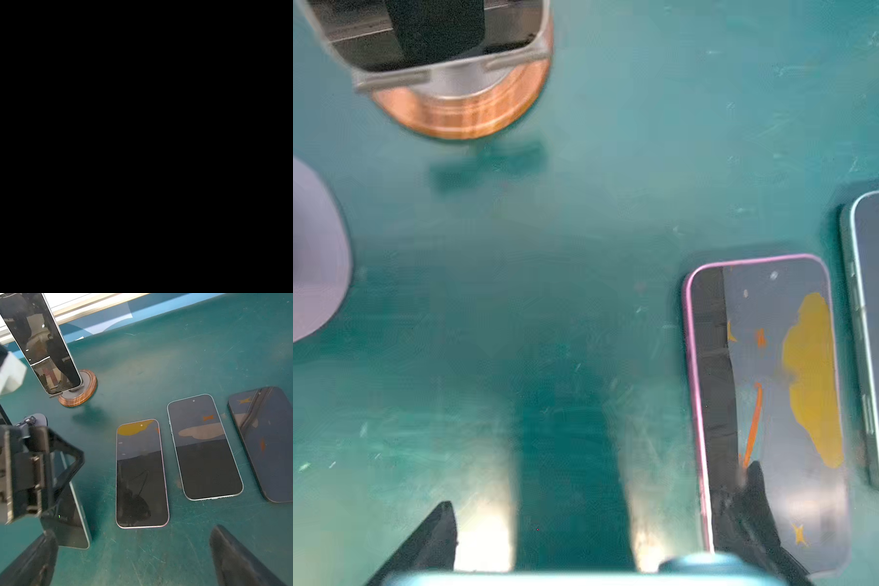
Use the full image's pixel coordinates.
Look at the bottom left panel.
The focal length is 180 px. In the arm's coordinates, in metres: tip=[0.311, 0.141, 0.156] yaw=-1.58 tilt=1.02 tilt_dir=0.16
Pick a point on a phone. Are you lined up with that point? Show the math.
Phone: at (72, 522)
Spot straight below the gripper: (160, 541)
Offset right in the image ~ -0.101 m
Offset up in the image ~ 0.020 m
Image right, in the arm's axes = (cos(yaw), sin(yaw)) = (cos(-1.58), sin(-1.58)) = (-0.009, -1.000)
Image up, in the arm's axes = (-sin(yaw), cos(yaw)) = (1.000, -0.009)
Move = offset right * image right + offset up * image up = -0.101 * (-0.009, -1.000) + 0.020 * (1.000, -0.009) = (0.021, 0.101) m
New position = tip + move = (0.311, 0.141) + (0.021, 0.101) = (0.332, 0.242) m
Length of the move = sqrt(0.021**2 + 0.101**2) = 0.103 m
Lined up (within 0.02 m)? 0.103 >= 0.02, so no
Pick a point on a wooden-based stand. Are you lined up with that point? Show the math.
Wooden-based stand: at (79, 394)
Spot straight below the gripper: (160, 541)
Offset right in the image ~ -0.140 m
Offset up in the image ~ 0.245 m
Image right, in the arm's axes = (cos(yaw), sin(yaw)) = (cos(-1.58), sin(-1.58)) = (-0.009, -1.000)
Image up, in the arm's axes = (-sin(yaw), cos(yaw)) = (1.000, -0.009)
Move = offset right * image right + offset up * image up = -0.140 * (-0.009, -1.000) + 0.245 * (1.000, -0.009) = (0.246, 0.138) m
New position = tip + move = (0.311, 0.141) + (0.246, 0.138) = (0.557, 0.279) m
Length of the move = sqrt(0.246**2 + 0.138**2) = 0.282 m
Lined up (within 0.02 m)? 0.282 >= 0.02, so no
